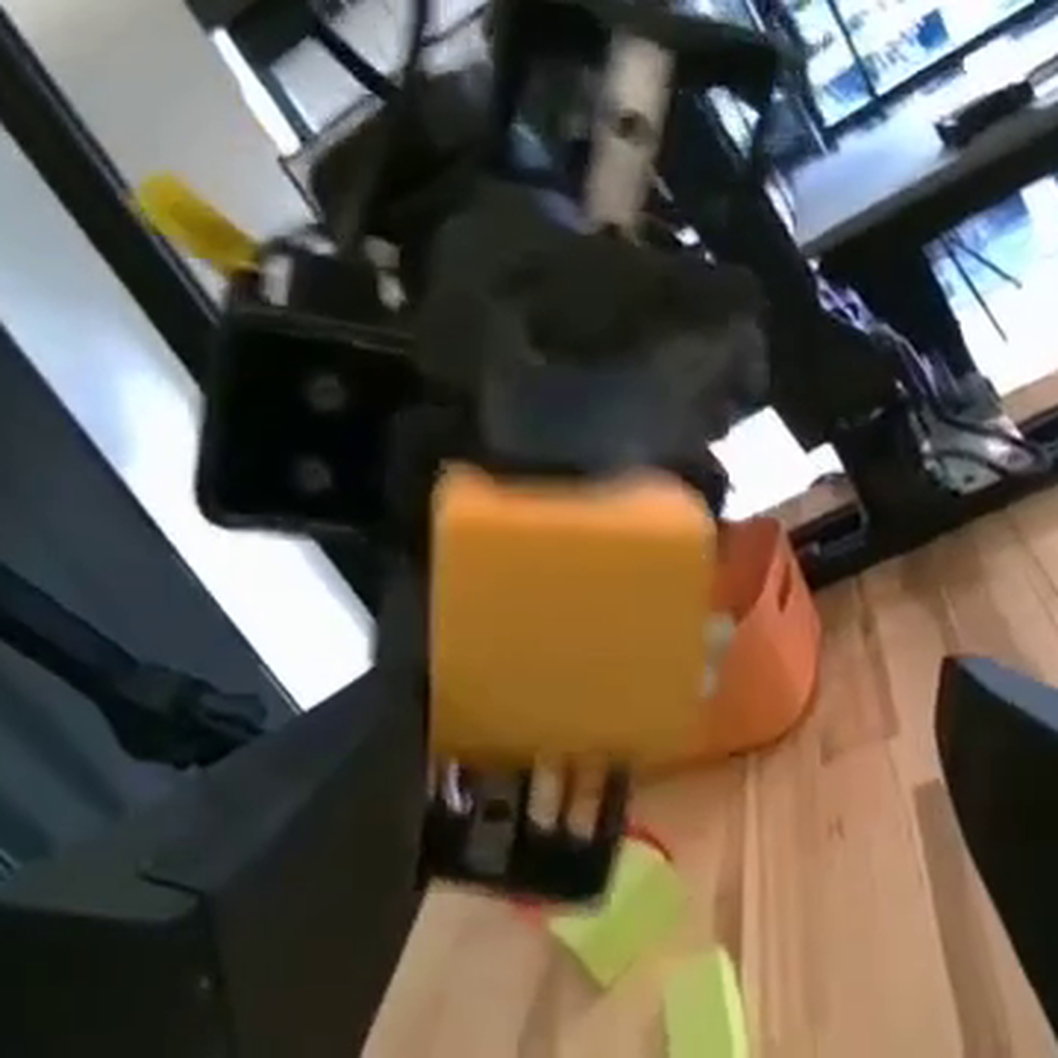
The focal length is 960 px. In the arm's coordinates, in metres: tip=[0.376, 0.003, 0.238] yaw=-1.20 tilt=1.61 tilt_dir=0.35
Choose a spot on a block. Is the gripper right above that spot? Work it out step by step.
Block: at (565, 615)
Where the gripper would land: (698, 692)
Gap right in the image ≈ -0.009 m
Gap up in the image ≈ 0.004 m
Image right, in the arm's axes = (cos(yaw), sin(yaw)) = (cos(-1.20), sin(-1.20)) = (0.362, -0.932)
Image up, in the arm's axes = (-sin(yaw), cos(yaw)) = (0.932, 0.362)
Move = gap right × image right + gap up × image up = -0.009 × (0.362, -0.932) + 0.004 × (0.932, 0.362) = (0.000, 0.010) m
Target = tip + move = (0.376, 0.003) + (0.000, 0.010) = (0.376, 0.013) m
Distance to move = √(0.000² + 0.010²) = 0.010 m
Lined up (within 0.02 m)? 0.010 < 0.02, so yes
